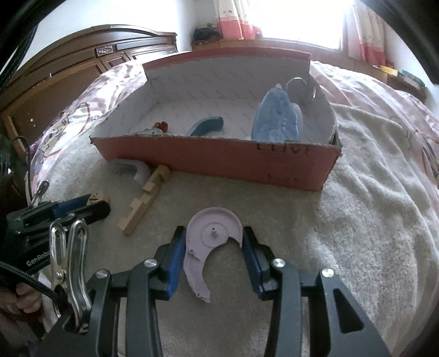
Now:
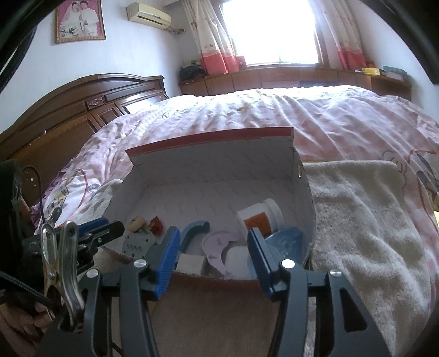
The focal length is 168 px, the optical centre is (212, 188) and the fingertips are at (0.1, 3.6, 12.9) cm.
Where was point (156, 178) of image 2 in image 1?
[170, 93]
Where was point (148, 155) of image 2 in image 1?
[166, 67]
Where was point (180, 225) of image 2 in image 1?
[191, 123]
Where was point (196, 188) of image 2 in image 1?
[210, 102]
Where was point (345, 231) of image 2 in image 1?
[358, 155]
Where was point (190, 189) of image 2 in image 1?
[204, 103]
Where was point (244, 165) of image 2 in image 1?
[261, 83]
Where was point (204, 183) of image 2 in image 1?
[220, 99]
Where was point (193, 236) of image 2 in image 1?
[205, 132]
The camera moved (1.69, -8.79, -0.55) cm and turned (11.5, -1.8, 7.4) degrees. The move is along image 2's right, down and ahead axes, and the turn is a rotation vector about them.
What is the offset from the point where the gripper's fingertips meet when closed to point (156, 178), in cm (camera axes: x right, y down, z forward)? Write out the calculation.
In image 1: (170, 93)
Lens distortion: too large to triangulate
Depth ≈ 30.6 cm
Right of the camera ≈ -10.6 cm
Down from the camera ≈ -1.9 cm
From the fingertips = (right, down, depth) - fingertips = (-10.6, -1.9, 30.6) - (0.1, 3.6, 12.9) = (-10.7, -5.5, 17.7) cm
Would the fingertips close on that exact spot? no
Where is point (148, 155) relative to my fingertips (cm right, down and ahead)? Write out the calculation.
In image 1: (166, 67)
Lens distortion: too large to triangulate
Depth ≈ 26.8 cm
Right of the camera ≈ -11.0 cm
Down from the camera ≈ -5.6 cm
From the fingertips = (right, down, depth) - fingertips = (-11.0, -5.6, 26.8) - (0.1, 3.6, 12.9) = (-11.1, -9.2, 13.9) cm
Would the fingertips close on that exact spot? no
